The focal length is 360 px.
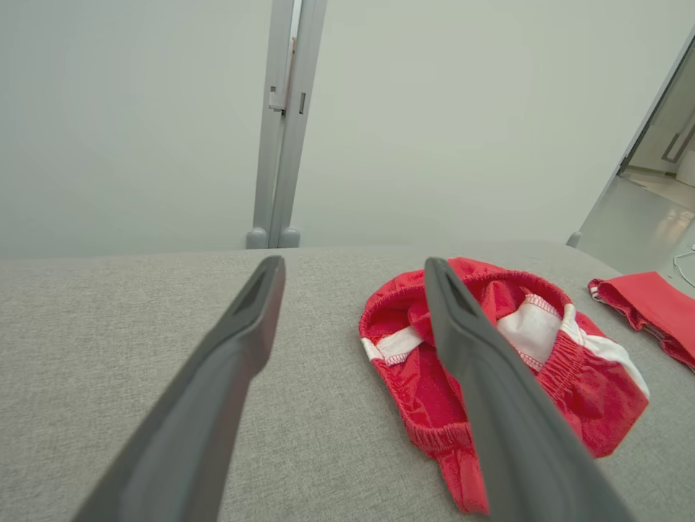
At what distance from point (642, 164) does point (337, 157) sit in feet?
15.11

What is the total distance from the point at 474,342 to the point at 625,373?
7.87 inches

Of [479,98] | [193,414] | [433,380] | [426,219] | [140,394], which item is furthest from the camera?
[426,219]

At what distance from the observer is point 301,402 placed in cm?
23.9

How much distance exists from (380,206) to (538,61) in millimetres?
454

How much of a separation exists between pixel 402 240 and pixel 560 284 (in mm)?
421

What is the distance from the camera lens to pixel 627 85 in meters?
0.87

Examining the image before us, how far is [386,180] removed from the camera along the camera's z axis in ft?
2.46

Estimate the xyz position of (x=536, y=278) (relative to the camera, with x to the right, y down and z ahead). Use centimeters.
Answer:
(13.2, 1.2, 24.6)

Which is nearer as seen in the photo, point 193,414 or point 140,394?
point 193,414

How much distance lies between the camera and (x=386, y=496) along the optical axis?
0.20 m

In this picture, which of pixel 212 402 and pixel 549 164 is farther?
pixel 549 164

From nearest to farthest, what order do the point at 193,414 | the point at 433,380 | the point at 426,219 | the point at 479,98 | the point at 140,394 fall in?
the point at 193,414 → the point at 140,394 → the point at 433,380 → the point at 479,98 → the point at 426,219

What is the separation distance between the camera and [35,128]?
1.561 ft

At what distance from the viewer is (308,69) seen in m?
0.57

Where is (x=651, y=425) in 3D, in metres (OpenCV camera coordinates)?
(0.259, 0.140, 0.295)

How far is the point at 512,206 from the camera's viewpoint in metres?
0.95

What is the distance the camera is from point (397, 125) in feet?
2.25

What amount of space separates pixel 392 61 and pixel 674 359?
23.27 inches

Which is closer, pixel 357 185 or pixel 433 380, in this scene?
pixel 433 380

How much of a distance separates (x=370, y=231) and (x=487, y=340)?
2.429 ft

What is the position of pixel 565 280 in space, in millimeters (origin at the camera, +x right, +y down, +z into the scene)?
(309, 27, 499)

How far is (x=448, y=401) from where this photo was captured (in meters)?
0.26
